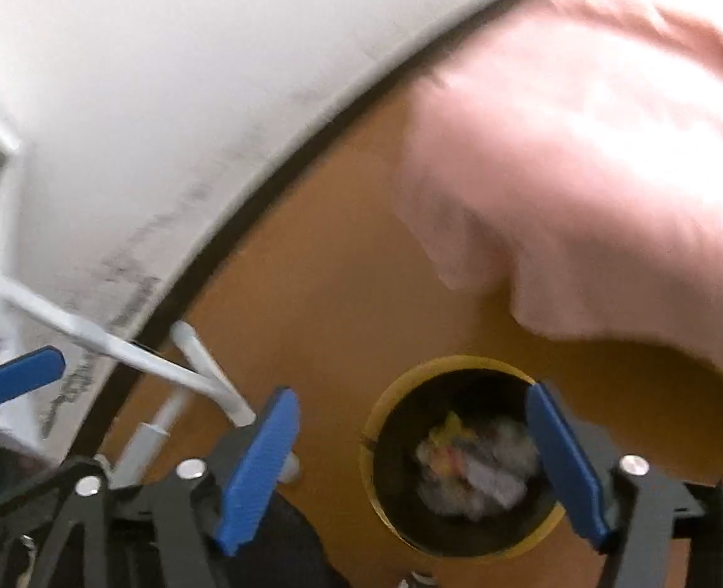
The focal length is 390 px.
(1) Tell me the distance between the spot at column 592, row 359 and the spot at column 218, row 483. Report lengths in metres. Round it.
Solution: Approximately 0.66 m.
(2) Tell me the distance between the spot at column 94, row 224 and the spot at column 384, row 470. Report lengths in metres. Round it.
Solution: Approximately 0.80 m.
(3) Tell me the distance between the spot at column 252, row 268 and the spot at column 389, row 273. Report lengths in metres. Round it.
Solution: Approximately 0.38 m.
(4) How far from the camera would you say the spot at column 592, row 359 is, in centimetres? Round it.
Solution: Approximately 57 cm.
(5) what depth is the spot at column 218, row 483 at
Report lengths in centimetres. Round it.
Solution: Approximately 7 cm.
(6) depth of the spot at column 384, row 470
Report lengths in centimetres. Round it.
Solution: Approximately 47 cm.
